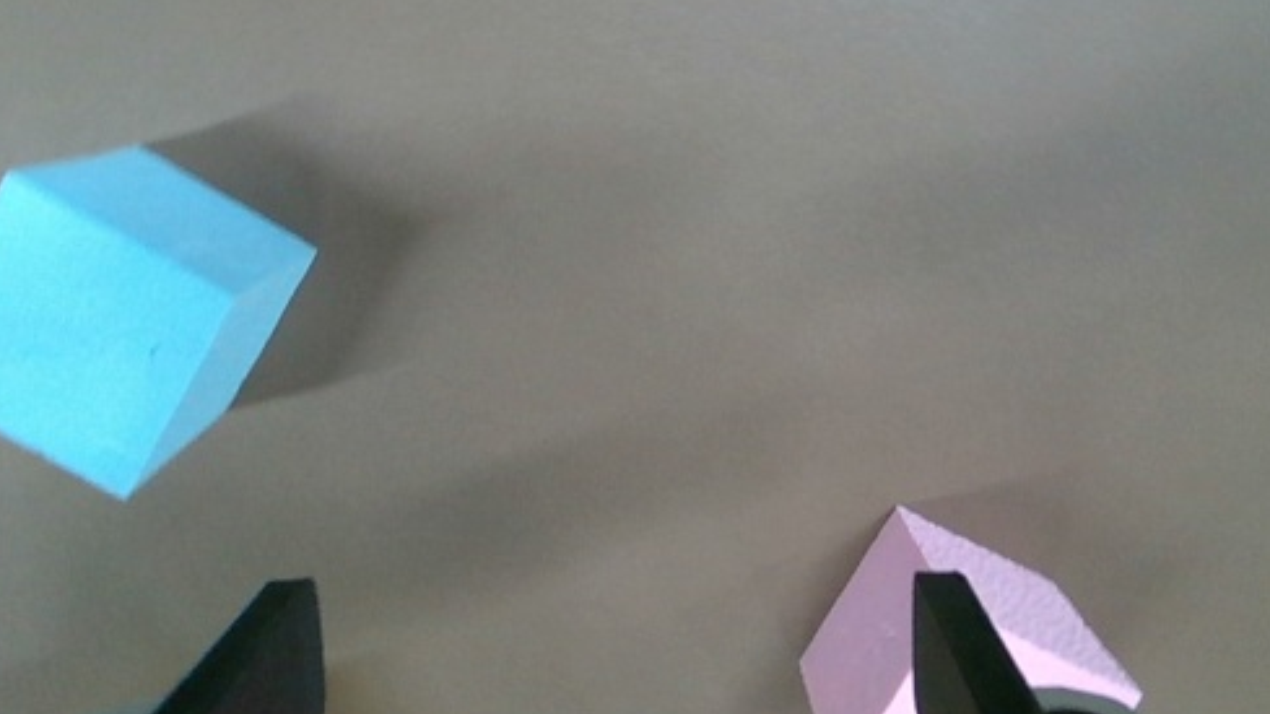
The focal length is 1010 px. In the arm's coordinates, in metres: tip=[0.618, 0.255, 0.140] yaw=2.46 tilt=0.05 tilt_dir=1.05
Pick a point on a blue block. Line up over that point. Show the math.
Blue block: pixel (115, 299)
Going straight down, the gripper lands at: (639, 349)
Offset right in the image ≈ -0.123 m
Offset up in the image ≈ 0.032 m
Image right, in the arm's axes = (cos(yaw), sin(yaw)) = (cos(2.46), sin(2.46)) = (-0.777, 0.630)
Image up, in the arm's axes = (-sin(yaw), cos(yaw)) = (-0.630, -0.777)
Move = offset right × image right + offset up × image up = -0.123 × (-0.777, 0.630) + 0.032 × (-0.630, -0.777) = (0.075, -0.102) m
New position = tip + move = (0.618, 0.255) + (0.075, -0.102) = (0.693, 0.153) m
Distance to move = √(0.075² + (-0.102)²) = 0.127 m
Lined up already (within 0.02 m)? 0.127 ≥ 0.02, so no
